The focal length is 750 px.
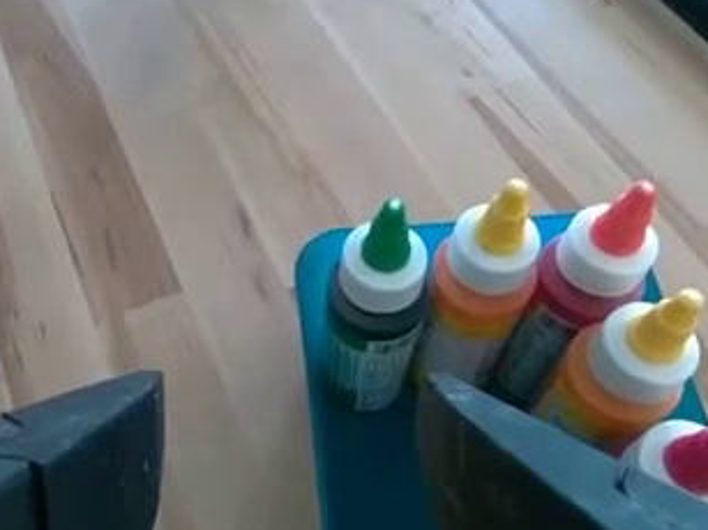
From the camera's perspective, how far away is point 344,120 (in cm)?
41.0

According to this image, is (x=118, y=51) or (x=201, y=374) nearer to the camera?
(x=201, y=374)

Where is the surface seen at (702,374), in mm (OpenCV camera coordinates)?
(147, 47, 349)

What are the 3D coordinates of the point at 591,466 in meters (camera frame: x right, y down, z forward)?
(0.023, 0.020, 0.079)

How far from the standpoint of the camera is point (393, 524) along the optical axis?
0.976 ft

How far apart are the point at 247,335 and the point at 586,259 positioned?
0.15m

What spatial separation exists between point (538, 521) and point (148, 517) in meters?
0.05

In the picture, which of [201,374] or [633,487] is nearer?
[633,487]

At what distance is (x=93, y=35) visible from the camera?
43.3cm

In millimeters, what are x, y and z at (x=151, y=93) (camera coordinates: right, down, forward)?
(-115, -97, 411)

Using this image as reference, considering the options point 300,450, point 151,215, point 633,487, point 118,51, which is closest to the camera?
point 633,487

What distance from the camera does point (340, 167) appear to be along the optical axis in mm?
394

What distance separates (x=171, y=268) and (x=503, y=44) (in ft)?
0.77

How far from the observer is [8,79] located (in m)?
0.41

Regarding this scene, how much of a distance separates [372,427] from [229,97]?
203 mm

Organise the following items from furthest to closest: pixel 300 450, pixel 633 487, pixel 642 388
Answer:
1. pixel 300 450
2. pixel 642 388
3. pixel 633 487

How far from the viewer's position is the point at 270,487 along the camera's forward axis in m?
0.30

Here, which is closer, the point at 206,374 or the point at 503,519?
the point at 503,519

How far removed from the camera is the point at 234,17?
44.8cm

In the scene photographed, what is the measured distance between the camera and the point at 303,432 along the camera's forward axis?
31.6cm

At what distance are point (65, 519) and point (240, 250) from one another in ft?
0.99

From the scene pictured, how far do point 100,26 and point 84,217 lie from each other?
0.14 m

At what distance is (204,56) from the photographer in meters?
0.43
